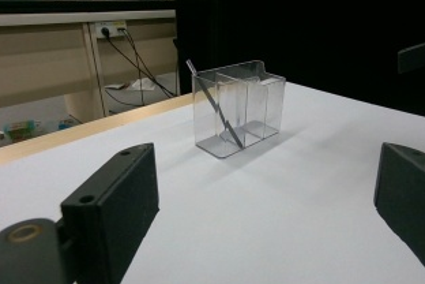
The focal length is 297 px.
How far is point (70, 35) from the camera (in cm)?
138.5
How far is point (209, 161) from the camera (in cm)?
38.2
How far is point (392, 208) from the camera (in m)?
0.094
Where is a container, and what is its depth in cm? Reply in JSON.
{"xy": [238, 110], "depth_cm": 37.4}
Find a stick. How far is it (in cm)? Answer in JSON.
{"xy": [214, 104], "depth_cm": 36.1}
